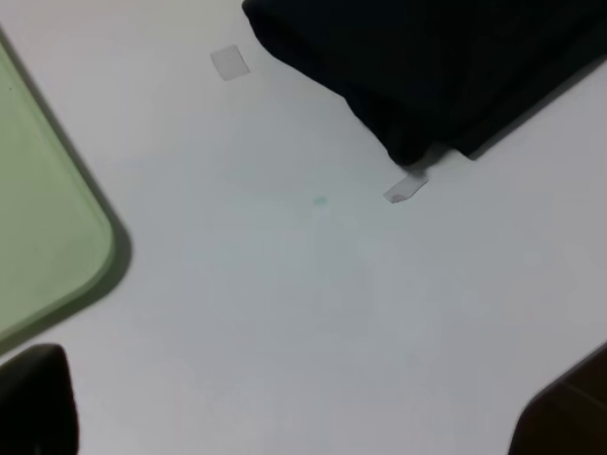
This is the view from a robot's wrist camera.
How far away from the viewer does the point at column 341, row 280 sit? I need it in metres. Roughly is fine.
Looks like 0.40 m.
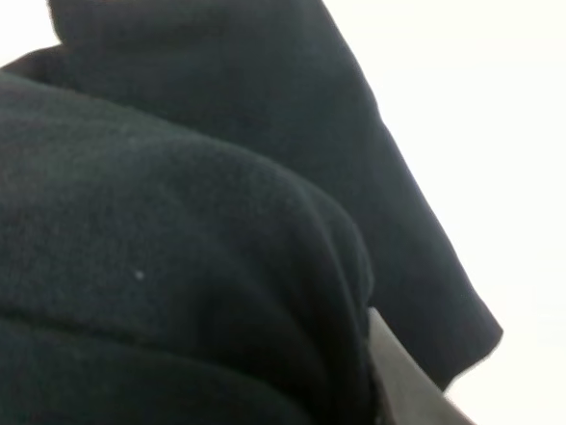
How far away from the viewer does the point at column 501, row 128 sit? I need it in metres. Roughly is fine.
Looks like 0.34 m.
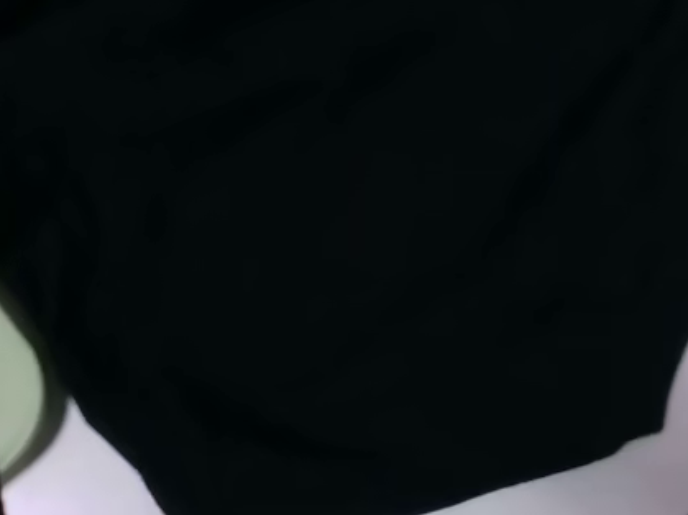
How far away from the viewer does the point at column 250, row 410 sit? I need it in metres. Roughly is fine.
Looks like 0.40 m.
